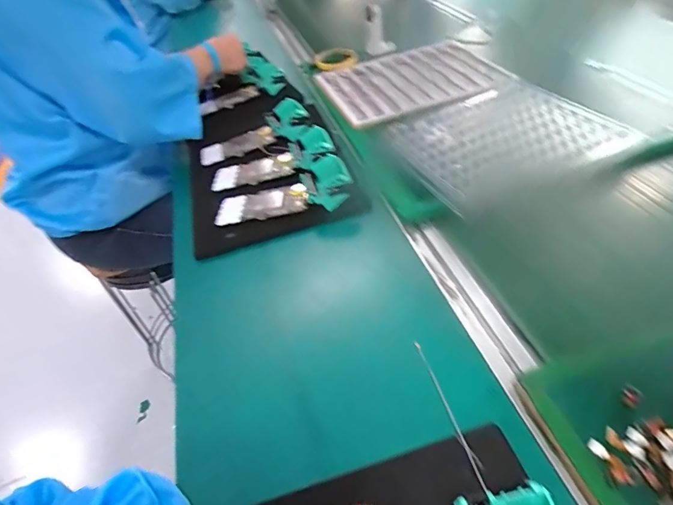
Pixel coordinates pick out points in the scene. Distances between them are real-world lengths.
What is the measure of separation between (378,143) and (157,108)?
419 millimetres

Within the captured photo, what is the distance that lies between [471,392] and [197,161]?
1.957 feet

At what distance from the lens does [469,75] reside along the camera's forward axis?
792 millimetres

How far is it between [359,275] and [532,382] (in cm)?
27.0

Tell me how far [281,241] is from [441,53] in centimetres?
59.5

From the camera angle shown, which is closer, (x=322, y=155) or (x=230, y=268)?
(x=230, y=268)

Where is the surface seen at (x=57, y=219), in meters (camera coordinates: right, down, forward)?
(-0.564, -0.066, 0.845)

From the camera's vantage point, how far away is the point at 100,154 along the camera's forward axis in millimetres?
850

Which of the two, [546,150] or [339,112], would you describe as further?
[339,112]

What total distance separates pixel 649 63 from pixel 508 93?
142.3cm

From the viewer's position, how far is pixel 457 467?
0.322 meters

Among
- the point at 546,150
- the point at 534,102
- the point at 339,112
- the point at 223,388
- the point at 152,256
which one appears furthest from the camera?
the point at 152,256

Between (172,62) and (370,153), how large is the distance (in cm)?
40.4

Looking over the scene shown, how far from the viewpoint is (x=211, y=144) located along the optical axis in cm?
77.8

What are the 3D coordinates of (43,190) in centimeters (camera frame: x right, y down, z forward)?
(-58.4, -12.4, 83.3)

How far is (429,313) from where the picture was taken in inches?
23.49

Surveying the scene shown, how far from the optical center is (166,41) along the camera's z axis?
83.32 inches

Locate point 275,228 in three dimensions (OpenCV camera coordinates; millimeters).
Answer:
(-86, -33, 583)

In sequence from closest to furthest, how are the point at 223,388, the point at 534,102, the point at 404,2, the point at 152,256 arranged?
the point at 223,388
the point at 534,102
the point at 152,256
the point at 404,2

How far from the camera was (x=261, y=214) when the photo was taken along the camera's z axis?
23.64 inches

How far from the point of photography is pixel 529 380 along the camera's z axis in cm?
36.7

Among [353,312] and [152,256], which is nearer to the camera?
[353,312]

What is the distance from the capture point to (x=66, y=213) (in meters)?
0.891
